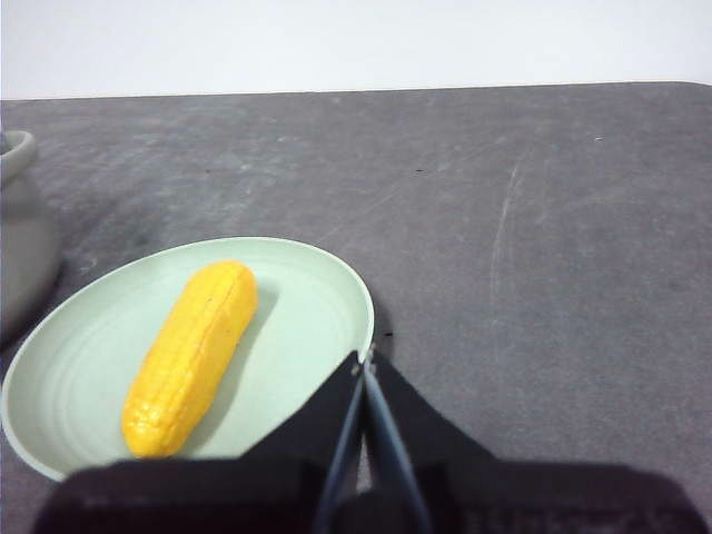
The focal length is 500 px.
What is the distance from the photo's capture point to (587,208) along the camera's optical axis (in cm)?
41.7

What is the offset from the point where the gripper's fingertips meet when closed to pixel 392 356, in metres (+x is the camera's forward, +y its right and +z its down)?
(0.161, 0.016, 0.028)

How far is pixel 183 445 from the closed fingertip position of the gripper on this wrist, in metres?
0.159

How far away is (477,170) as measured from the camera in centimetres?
49.4

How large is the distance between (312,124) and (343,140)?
0.076 meters

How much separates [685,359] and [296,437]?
269mm

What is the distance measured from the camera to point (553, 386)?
26.7 centimetres

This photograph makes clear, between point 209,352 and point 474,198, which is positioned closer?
point 209,352

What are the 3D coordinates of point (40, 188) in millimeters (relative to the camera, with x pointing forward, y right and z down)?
(533, -343, -81)

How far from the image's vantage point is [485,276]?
1.152 feet

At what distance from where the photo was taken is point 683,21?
649mm

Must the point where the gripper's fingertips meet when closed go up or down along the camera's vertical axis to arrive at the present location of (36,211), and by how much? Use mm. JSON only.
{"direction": "up", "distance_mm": 60}

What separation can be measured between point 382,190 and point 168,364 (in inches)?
11.07

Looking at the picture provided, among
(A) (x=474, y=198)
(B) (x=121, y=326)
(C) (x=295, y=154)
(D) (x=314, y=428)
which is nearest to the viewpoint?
(D) (x=314, y=428)

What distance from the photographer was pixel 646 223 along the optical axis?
39.3cm

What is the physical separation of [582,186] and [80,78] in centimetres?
79.0

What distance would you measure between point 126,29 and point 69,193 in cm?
38.3

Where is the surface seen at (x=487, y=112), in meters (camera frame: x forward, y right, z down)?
(0.634, 0.155, -0.192)

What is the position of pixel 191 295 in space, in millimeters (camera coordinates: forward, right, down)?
(290, -100, 17)

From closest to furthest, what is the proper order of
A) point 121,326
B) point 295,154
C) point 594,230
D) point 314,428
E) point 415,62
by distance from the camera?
point 314,428, point 121,326, point 594,230, point 295,154, point 415,62

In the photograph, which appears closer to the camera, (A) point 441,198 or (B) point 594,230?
(B) point 594,230

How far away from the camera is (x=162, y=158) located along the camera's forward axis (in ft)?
1.908

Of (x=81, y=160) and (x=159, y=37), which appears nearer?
(x=81, y=160)

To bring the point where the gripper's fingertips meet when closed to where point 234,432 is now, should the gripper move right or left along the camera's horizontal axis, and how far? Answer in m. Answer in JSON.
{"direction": "left", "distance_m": 0.066}

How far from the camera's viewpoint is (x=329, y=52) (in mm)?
740

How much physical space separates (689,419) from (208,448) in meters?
0.235

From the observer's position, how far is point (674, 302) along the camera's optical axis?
0.315 m
